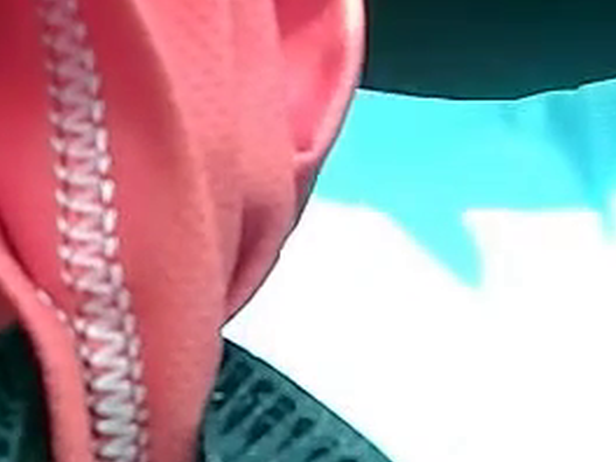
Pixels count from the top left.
Estimate how far the spot at pixel (414, 390) lies from the spot at pixel (551, 290) in the physical scene. A rough figure will do.
=> Going straight from the spot at pixel (551, 290) to the spot at pixel (414, 390) covers 6 centimeters.
From this vantage point, how far off is the spot at pixel (117, 344)? A rough figure will do.
=> In camera coordinates, the spot at pixel (117, 344) has a depth of 11 centimeters.
Measure the straight-line distance from the spot at pixel (472, 215) to the spot at pixel (544, 453). A rough figure will do.
=> The segment joining the spot at pixel (472, 215) and the spot at pixel (544, 453) has a length of 7 centimeters.
